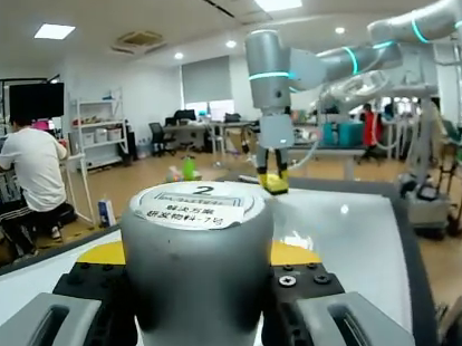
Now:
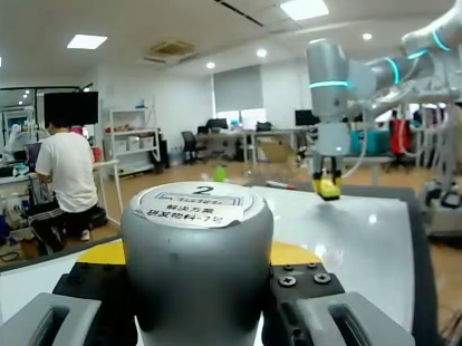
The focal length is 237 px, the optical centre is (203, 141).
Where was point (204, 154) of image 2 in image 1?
[173, 146]
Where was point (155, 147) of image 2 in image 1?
[123, 140]
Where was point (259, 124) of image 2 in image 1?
[227, 115]
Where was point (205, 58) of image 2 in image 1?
[174, 49]
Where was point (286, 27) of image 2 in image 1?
[257, 18]
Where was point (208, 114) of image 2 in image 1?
[176, 105]
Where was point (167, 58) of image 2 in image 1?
[135, 49]
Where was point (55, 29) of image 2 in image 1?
[23, 19]
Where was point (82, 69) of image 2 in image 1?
[49, 60]
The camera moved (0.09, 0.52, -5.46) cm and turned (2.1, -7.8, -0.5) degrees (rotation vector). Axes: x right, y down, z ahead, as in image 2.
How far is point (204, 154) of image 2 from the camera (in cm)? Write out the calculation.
In image 1: (173, 146)
Lens distortion: small
Without the rotation = (173, 146) rotated by (-2.1, 7.8, 0.5) degrees = (205, 155)
Disparity in x = 205 − 204 = 1 px, too small to triangulate
Depth by eye ≈ 613.5 cm
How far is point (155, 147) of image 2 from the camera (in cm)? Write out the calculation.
In image 1: (123, 140)
Lens distortion: small
Without the rotation = (123, 140) rotated by (-2.1, 7.8, 0.5) degrees = (158, 148)
Disparity in x = 158 − 155 = 3 px, too small to triangulate
Depth by eye ≈ 531.1 cm
